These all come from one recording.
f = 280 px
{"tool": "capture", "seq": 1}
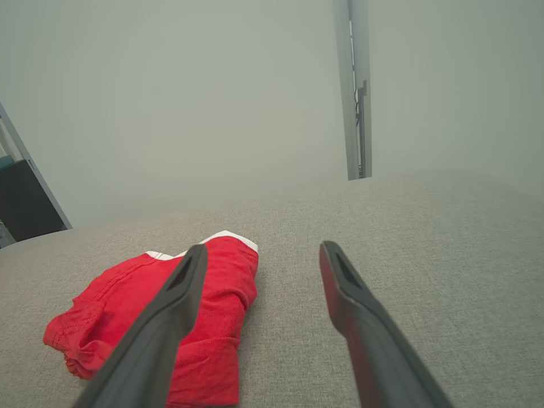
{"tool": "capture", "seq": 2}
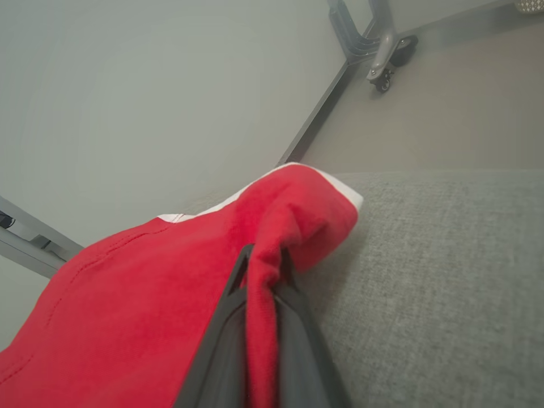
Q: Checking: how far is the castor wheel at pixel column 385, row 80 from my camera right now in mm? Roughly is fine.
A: Approximately 909 millimetres.
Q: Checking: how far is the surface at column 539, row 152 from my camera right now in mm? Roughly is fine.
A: Approximately 492 millimetres.
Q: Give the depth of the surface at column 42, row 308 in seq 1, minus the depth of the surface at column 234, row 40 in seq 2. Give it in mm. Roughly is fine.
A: -335 millimetres.
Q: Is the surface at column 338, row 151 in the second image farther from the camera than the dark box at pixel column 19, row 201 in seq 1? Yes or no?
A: No.
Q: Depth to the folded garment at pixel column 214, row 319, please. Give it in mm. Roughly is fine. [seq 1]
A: Approximately 201 millimetres.
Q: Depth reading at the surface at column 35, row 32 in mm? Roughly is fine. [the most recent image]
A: Approximately 409 millimetres.
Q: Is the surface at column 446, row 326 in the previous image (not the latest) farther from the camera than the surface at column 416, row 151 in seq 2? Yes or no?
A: No.
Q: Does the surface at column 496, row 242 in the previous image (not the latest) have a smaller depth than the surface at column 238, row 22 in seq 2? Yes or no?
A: Yes.
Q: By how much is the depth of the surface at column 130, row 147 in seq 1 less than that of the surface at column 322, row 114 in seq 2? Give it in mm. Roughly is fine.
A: 152 millimetres.
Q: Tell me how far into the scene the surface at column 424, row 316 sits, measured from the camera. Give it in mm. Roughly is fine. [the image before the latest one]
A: Approximately 224 millimetres.
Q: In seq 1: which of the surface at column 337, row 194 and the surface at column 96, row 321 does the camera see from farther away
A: The surface at column 337, row 194.
